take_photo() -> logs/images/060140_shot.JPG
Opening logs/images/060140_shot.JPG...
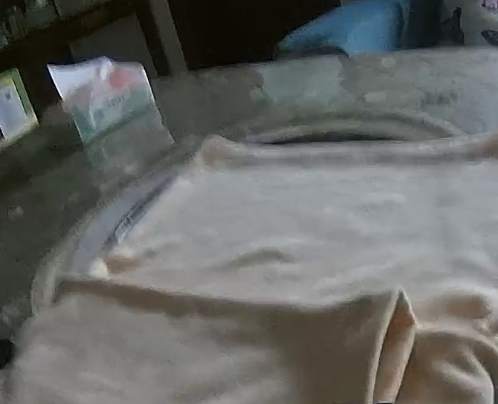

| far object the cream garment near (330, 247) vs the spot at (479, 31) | The spot at (479, 31). |
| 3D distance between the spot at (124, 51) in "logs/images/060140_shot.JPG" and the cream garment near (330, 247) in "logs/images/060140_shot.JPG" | 105 inches. |
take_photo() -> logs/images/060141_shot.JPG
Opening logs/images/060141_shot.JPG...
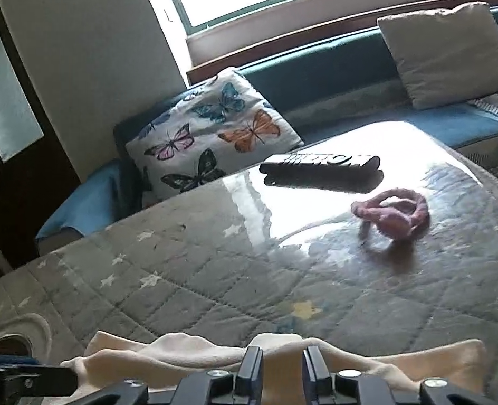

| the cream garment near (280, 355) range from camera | 7 inches. |
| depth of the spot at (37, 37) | 71 inches. |
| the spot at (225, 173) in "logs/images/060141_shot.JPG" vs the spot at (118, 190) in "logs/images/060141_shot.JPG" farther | The spot at (118, 190) in "logs/images/060141_shot.JPG". |
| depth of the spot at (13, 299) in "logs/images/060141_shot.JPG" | 21 inches. |
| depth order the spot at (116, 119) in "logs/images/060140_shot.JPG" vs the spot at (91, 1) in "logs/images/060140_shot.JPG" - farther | The spot at (91, 1) in "logs/images/060140_shot.JPG". |
